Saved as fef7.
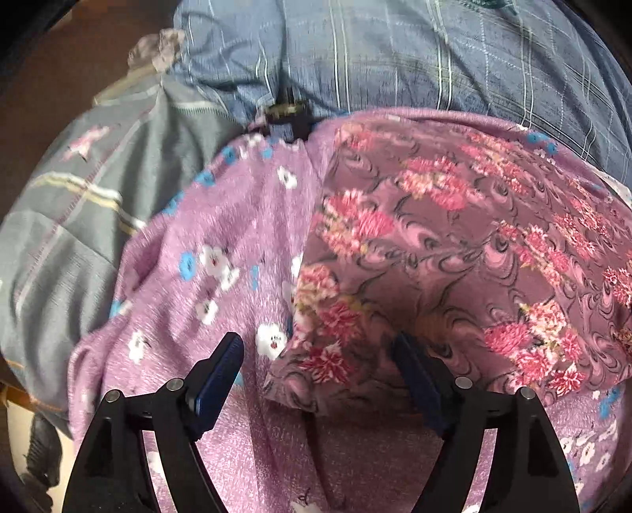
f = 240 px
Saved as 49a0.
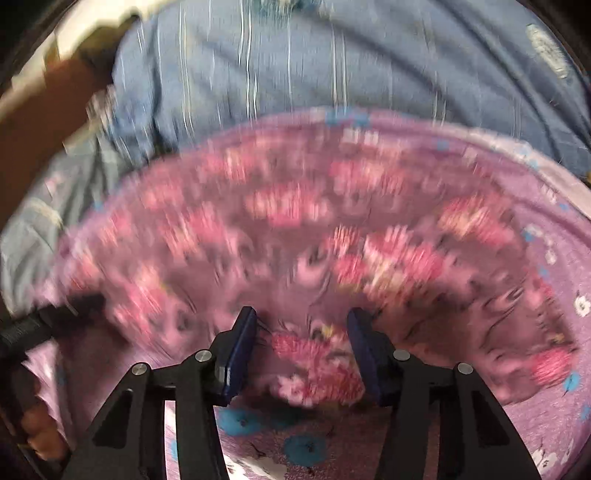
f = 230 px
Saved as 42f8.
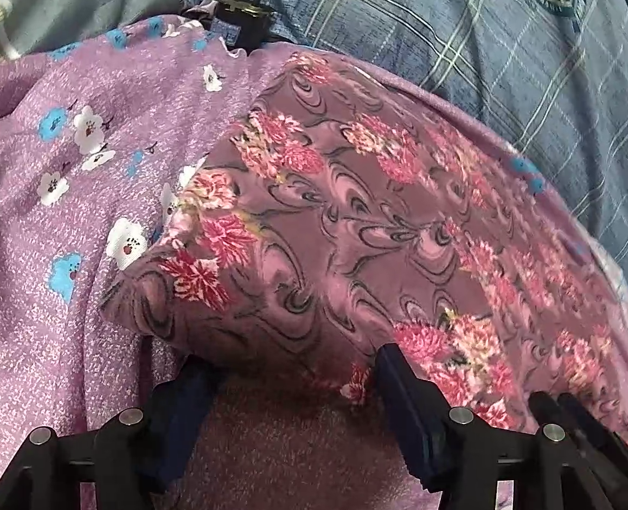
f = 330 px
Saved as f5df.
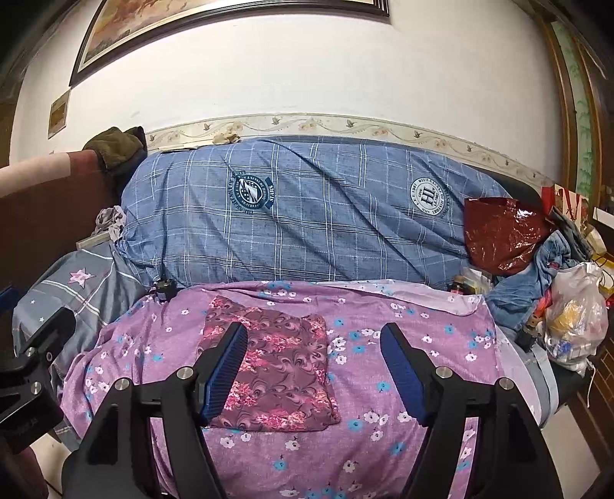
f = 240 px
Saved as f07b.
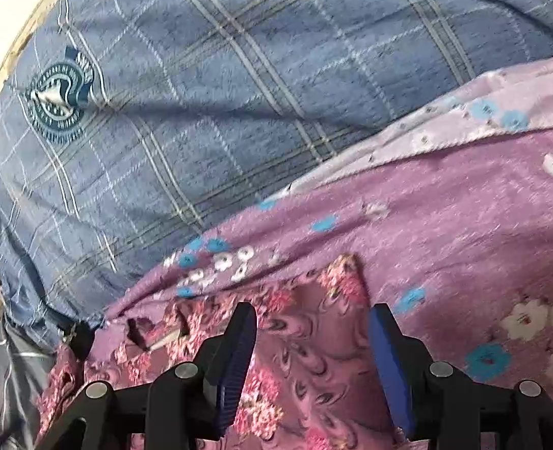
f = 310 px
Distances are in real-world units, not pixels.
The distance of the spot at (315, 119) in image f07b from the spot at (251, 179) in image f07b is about 82 mm.
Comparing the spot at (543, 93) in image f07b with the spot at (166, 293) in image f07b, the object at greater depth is the spot at (166, 293) in image f07b.
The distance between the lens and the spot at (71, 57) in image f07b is 275 mm.
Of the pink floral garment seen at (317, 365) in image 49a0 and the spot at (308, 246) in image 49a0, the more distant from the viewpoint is the spot at (308, 246) in image 49a0.
